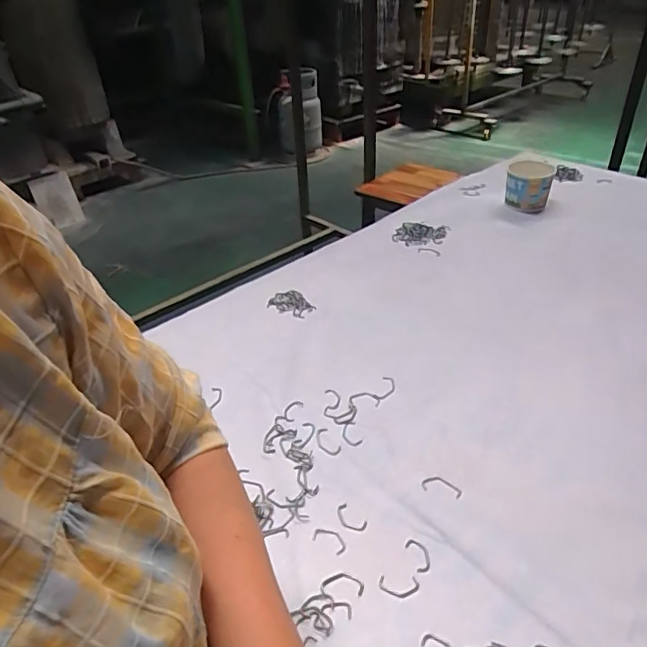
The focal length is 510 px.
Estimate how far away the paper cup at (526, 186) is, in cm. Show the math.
Edges: (529, 160), (529, 213)
Real size: about 11.0 cm
Apparent size = 213 - 160 = 53 px
Distance from the camera = focal length * real size / apparent size = 510 * 11.0 / 53 = 105.8 cm
